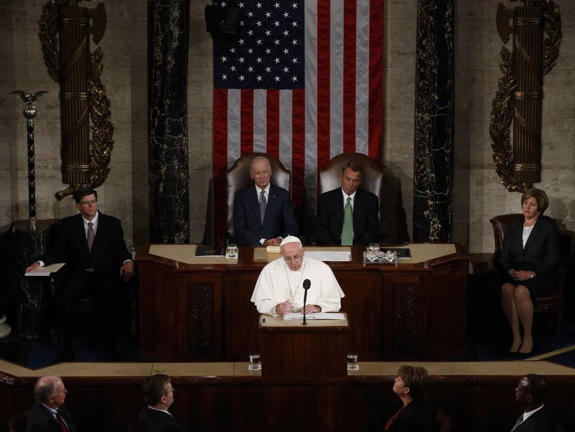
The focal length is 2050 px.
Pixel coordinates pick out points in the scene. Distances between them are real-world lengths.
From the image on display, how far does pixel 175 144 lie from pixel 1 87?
224 cm

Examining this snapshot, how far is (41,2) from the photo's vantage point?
2189 centimetres

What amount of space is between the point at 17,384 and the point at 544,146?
373 inches

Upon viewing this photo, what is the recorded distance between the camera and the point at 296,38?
2206cm

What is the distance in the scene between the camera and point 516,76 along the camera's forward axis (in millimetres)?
22007

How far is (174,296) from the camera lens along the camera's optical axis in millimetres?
18309

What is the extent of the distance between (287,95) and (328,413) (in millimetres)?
8484

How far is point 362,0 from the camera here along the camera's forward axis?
72.0ft

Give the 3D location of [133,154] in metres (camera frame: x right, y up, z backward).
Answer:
(-1.69, 0.67, -22.48)

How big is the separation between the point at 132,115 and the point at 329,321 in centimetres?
848

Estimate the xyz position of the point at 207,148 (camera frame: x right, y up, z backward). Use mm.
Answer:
(-878, 745, -22580)

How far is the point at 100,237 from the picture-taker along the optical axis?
20166 mm

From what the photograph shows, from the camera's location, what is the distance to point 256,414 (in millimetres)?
14193

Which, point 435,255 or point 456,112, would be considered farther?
point 456,112

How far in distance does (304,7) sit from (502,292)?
13.0 feet

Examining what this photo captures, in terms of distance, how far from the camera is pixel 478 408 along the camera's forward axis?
14.2 meters

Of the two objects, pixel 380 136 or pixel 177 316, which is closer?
pixel 177 316

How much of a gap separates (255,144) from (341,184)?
4.48 feet

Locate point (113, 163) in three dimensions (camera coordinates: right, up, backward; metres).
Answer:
(-1.90, 0.57, -22.45)

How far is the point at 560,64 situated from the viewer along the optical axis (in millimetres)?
22048

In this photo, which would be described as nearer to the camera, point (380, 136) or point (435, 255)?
point (435, 255)
